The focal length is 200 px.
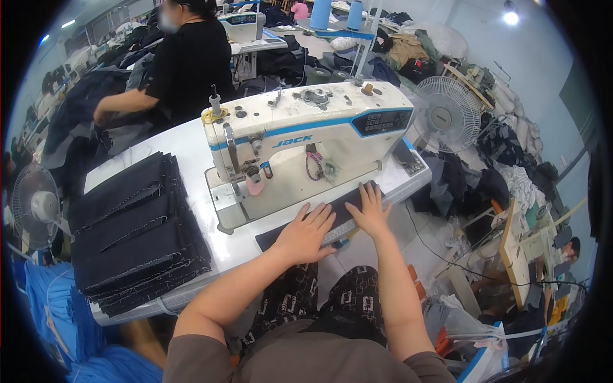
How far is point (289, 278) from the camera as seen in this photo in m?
0.497

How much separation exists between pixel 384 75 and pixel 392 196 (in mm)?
974

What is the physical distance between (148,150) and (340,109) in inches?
21.90

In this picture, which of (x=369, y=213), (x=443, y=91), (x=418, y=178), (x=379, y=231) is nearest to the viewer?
(x=379, y=231)

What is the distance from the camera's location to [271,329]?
1.229 feet

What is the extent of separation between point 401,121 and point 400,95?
0.222 ft

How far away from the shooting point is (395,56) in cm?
211.3

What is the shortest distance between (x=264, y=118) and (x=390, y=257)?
1.195 ft

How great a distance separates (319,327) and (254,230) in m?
0.265

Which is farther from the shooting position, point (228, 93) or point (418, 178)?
point (228, 93)

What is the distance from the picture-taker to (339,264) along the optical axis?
1.053 meters

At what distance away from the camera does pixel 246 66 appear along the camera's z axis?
1246mm

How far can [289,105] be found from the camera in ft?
0.991

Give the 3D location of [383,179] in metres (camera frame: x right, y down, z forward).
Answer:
(0.237, -0.039, 0.545)

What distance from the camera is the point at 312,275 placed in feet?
1.754

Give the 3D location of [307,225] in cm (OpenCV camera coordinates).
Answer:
(0.9, 7.1, 42.1)

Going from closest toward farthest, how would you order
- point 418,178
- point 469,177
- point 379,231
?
point 379,231 < point 418,178 < point 469,177

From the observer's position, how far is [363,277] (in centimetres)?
59.3

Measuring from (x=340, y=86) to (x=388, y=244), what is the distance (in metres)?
0.349

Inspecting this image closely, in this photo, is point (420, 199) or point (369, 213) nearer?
point (369, 213)

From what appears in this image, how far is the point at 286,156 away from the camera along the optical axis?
1.718 ft

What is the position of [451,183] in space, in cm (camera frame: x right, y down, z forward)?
(97.1, -6.1, 101.9)

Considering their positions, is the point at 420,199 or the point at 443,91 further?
the point at 420,199
